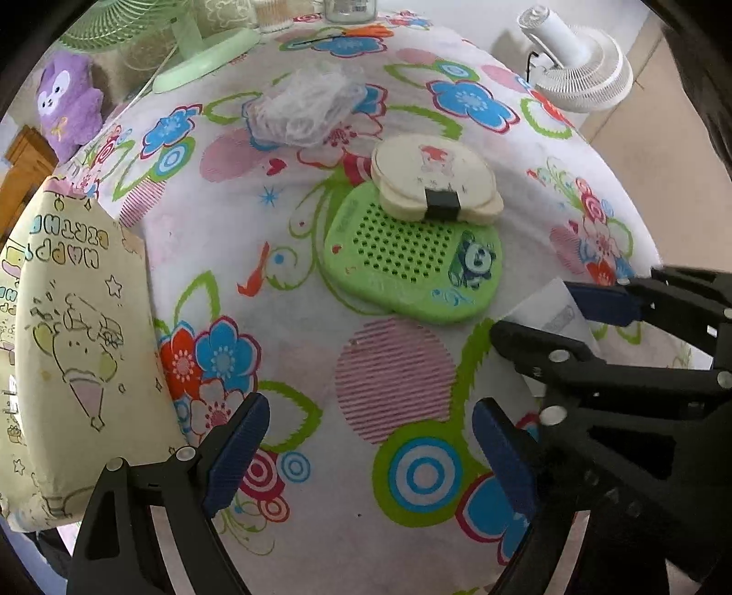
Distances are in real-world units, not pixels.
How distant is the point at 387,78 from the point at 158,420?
11.86 inches

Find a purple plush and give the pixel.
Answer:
(66, 100)

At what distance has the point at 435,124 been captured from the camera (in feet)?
0.548

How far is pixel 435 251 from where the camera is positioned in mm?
137

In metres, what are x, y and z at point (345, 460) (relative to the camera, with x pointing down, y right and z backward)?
(0.066, -0.011, -0.120)

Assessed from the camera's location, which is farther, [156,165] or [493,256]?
[156,165]

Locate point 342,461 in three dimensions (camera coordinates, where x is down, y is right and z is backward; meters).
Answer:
(0.067, -0.012, -0.120)

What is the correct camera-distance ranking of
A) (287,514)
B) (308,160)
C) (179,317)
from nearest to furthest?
(287,514) < (179,317) < (308,160)

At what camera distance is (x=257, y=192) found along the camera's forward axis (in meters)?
0.152

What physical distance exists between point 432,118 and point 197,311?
0.683ft

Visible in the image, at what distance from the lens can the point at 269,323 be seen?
13.4 centimetres

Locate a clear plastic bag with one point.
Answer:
(306, 107)

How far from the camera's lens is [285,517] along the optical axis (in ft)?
0.369

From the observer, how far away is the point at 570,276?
14.2 cm

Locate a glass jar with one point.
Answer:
(350, 8)

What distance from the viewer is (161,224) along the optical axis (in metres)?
0.149

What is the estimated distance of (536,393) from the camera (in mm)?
108

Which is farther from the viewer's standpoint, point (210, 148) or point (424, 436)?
point (210, 148)

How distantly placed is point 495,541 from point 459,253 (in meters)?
0.160

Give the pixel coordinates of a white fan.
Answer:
(581, 68)

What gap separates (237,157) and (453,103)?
17.7cm
